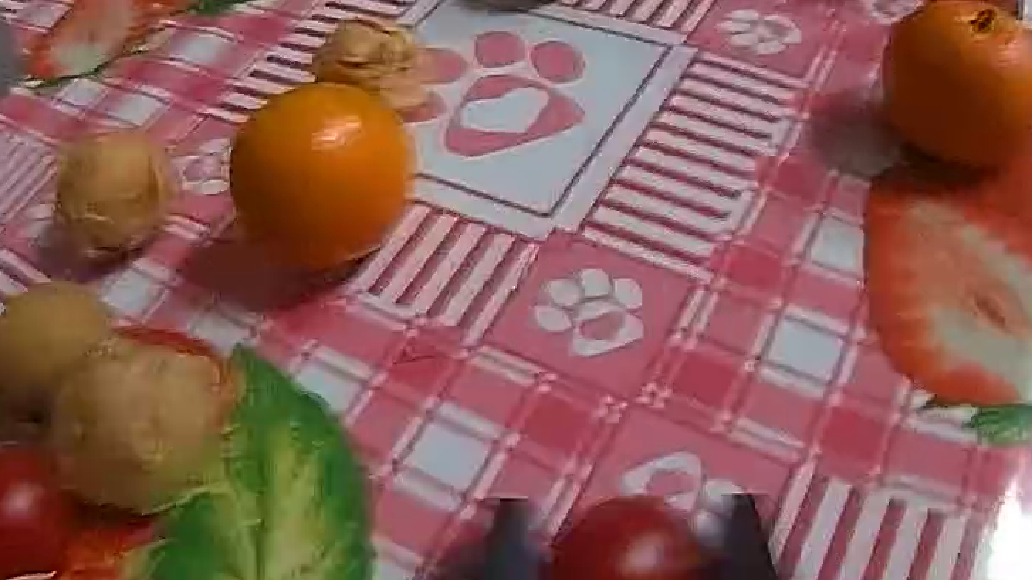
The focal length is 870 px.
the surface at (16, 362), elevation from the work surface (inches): 0.8
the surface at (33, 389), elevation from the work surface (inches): 0.6
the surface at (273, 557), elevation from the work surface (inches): 0.0
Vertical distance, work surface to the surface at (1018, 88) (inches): 0.9
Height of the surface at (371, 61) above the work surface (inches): 0.7
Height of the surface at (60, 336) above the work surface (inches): 0.8
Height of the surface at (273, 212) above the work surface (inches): 0.8
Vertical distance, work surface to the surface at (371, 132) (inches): 1.1
